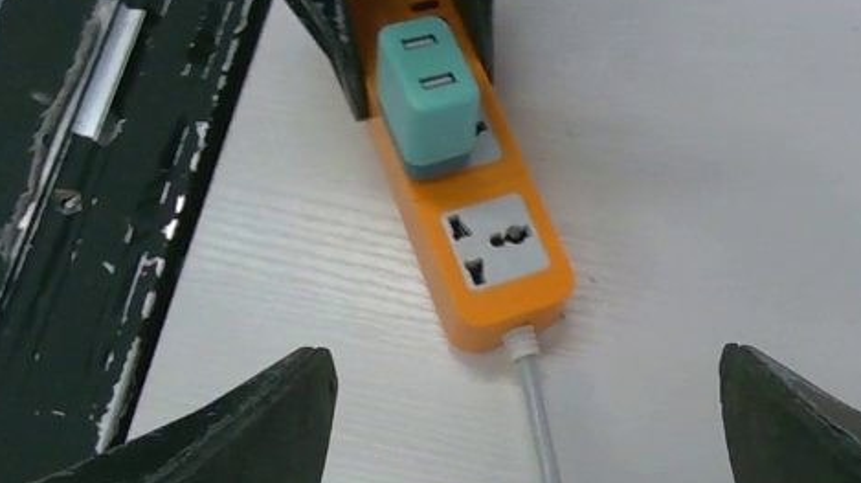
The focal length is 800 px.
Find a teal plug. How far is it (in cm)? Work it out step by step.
Pixel: (430, 98)
Opposite edges: (410, 20), (448, 173)
Size in pixels = √((448 - 410)² + (173 - 20)²) = 158 px
Physical size ≈ 5.6 cm
Distance from the camera = focal length · physical size / size in pixels = 800 · 5.6 / 158 = 28.4 cm
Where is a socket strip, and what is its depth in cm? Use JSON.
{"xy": [474, 212], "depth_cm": 30.3}
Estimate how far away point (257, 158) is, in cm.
35.2
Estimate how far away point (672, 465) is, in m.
0.31
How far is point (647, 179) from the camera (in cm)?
35.4
